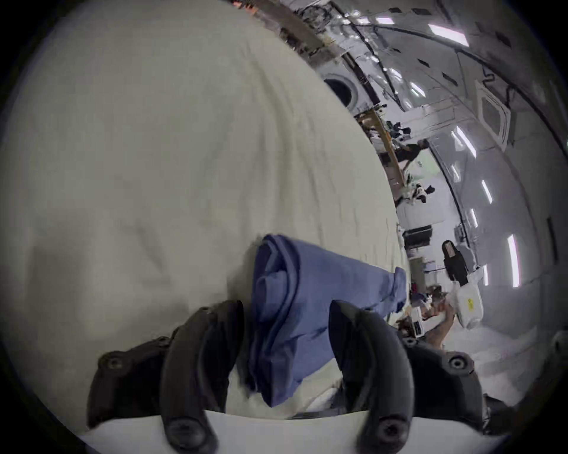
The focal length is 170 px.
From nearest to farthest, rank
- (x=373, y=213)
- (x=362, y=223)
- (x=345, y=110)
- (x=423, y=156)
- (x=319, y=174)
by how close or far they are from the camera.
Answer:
(x=319, y=174), (x=362, y=223), (x=373, y=213), (x=345, y=110), (x=423, y=156)

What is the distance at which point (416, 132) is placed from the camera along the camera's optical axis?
4.609m

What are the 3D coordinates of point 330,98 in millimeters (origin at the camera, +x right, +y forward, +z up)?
(189, 538, 527)

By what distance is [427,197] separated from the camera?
3723 millimetres

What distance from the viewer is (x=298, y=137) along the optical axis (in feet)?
0.717

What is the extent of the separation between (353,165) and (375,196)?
20.6 centimetres

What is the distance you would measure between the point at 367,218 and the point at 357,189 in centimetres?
8.0

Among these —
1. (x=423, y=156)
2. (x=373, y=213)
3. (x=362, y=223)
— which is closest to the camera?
(x=362, y=223)

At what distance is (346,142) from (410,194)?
4.234 metres

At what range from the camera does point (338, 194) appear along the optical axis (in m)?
0.280

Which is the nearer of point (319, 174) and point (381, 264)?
point (319, 174)

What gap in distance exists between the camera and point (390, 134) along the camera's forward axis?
3443mm

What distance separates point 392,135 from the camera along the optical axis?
3415 millimetres

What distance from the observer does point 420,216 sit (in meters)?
3.834

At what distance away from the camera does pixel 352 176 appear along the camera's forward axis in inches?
14.98

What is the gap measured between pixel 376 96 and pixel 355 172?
1.354 m

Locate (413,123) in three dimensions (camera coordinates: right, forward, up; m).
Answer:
(4.955, 4.365, 4.000)

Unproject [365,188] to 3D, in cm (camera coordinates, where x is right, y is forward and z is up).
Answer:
(24.6, 46.6, 11.9)

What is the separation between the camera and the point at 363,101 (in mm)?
1125

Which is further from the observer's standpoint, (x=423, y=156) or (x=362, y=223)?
(x=423, y=156)

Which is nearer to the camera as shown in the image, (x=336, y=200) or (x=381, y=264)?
(x=336, y=200)

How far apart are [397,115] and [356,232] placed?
767.6 cm

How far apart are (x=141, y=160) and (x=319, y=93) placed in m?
0.561
